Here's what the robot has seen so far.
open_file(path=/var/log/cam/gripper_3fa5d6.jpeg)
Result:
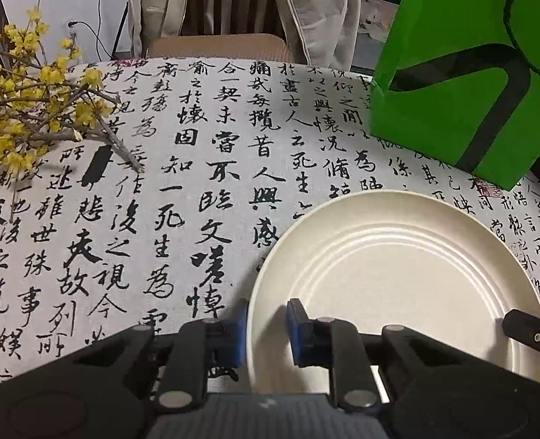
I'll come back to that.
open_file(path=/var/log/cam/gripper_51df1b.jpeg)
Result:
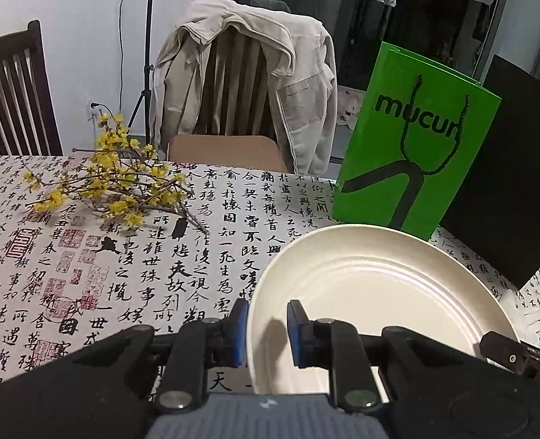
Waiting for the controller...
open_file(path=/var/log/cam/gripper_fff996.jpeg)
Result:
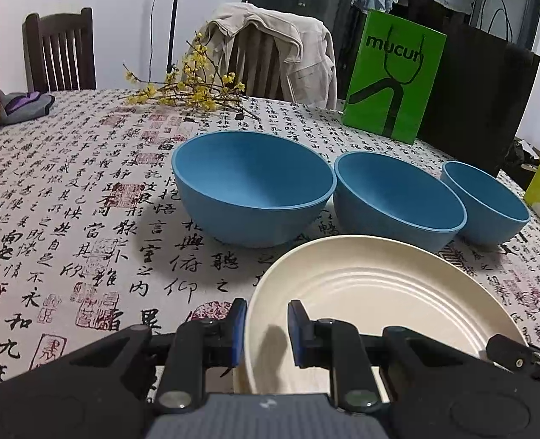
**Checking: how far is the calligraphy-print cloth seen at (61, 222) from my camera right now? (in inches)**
11.3 inches

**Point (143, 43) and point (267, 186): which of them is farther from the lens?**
point (143, 43)

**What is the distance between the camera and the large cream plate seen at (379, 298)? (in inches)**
8.5 inches

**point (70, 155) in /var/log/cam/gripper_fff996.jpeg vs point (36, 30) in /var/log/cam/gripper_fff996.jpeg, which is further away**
point (36, 30) in /var/log/cam/gripper_fff996.jpeg

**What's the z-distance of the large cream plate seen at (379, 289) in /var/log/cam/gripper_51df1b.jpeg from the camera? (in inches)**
8.6 inches

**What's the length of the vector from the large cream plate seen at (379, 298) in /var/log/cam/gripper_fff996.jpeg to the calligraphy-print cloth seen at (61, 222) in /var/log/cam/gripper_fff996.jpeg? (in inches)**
12.4 inches

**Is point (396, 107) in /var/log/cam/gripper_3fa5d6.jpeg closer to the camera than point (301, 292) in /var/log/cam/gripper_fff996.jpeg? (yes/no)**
no

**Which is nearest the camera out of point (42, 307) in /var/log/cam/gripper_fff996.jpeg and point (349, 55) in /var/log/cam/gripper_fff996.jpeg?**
point (42, 307) in /var/log/cam/gripper_fff996.jpeg

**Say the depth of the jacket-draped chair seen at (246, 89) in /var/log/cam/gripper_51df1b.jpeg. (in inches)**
42.6 inches

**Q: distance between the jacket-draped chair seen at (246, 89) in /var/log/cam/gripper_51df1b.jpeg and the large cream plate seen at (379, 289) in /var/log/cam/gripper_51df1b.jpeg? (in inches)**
40.1 inches

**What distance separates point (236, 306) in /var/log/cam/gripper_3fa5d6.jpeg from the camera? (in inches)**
7.2 inches

